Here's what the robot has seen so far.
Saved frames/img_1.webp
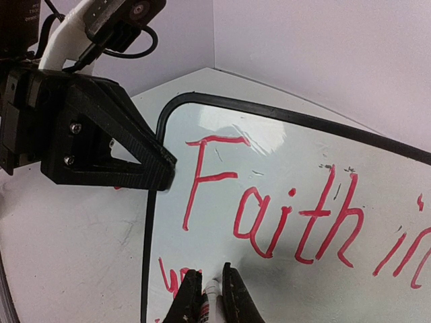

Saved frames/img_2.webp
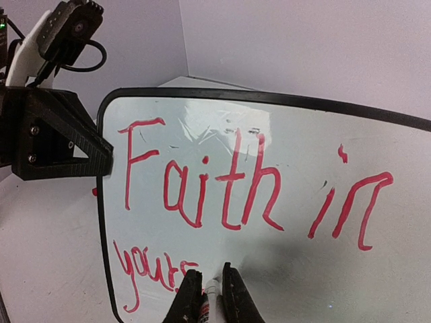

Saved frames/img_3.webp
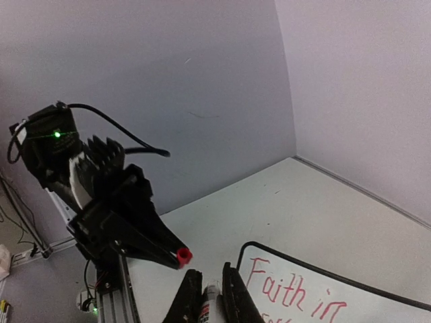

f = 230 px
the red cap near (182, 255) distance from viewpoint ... 0.195 meters.
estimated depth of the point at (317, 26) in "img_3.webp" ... 0.570 meters.
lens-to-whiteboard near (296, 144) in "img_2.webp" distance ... 0.101 meters.
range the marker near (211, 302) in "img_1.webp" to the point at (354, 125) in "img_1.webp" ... 0.511 meters.
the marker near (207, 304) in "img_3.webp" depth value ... 0.075 meters.
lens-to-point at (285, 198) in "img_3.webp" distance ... 0.686 meters.
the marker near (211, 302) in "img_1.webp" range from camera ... 0.081 meters.
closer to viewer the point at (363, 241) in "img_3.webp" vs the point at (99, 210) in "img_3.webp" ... The point at (99, 210) in "img_3.webp".
